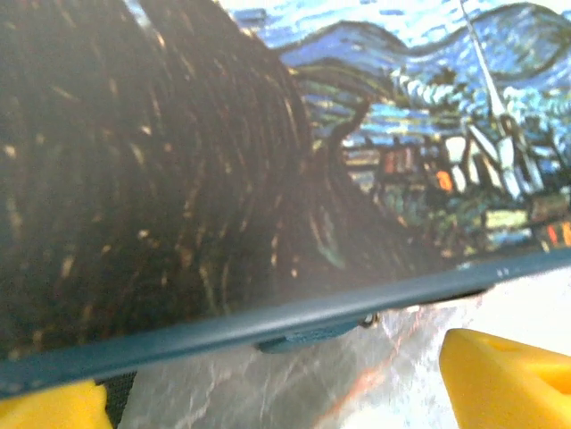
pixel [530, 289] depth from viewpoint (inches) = 5.9
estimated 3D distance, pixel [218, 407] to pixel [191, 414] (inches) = 0.3
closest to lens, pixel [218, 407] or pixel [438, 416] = pixel [218, 407]
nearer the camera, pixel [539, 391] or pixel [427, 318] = pixel [539, 391]
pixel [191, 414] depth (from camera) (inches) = 3.8
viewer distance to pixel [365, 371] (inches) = 4.6
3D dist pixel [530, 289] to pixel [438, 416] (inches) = 2.8
